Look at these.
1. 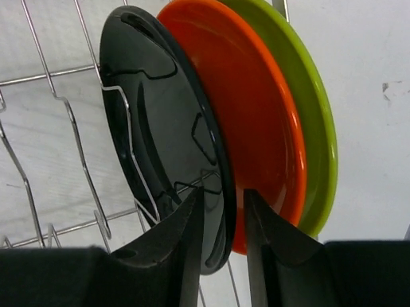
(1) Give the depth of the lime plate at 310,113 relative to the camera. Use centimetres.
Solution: 12.1
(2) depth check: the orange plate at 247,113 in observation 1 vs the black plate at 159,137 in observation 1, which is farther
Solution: black plate
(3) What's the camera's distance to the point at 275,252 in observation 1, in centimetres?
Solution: 7.3
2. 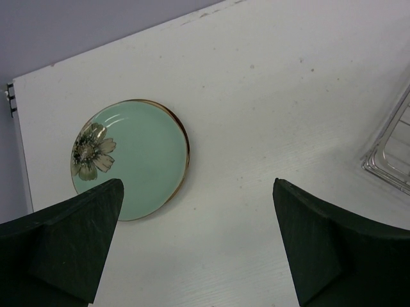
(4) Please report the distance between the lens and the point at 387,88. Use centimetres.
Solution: 42.4
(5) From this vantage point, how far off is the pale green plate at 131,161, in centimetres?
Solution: 42.6
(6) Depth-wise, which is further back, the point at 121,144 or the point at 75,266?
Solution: point at 121,144
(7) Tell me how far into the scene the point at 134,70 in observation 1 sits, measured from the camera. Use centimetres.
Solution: 17.2
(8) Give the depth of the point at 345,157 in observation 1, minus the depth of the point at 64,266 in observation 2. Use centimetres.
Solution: 21.5
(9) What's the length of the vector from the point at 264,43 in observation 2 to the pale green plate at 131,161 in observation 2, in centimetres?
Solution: 32.5
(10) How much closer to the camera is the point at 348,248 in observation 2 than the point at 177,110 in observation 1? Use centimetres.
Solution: 7.9
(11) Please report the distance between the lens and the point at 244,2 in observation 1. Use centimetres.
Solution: 13.8
